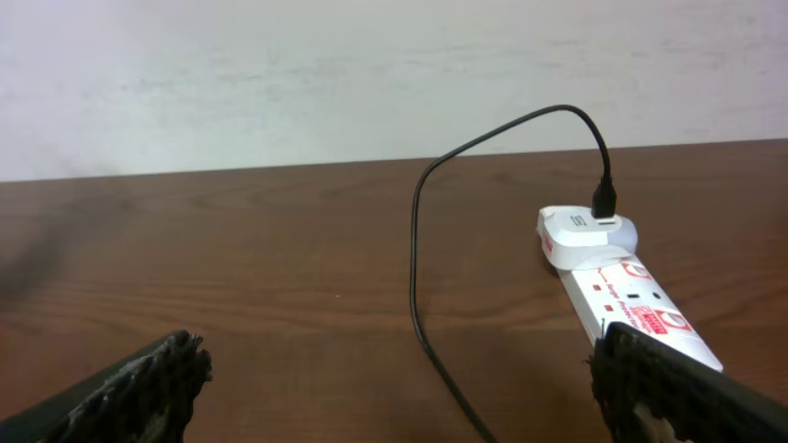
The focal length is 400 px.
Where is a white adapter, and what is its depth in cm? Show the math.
Location: (586, 244)
Opposite edges: (542, 239), (637, 234)
Span in pixels = √((637 - 542)² + (239 - 234)²) = 95 px
Actual span ≈ 7.4 cm
Depth = focal length · actual span / span in pixels = 400 · 7.4 / 95 = 31.2 cm
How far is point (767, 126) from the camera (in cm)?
56.4
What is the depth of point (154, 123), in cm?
60.7
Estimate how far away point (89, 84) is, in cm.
57.9
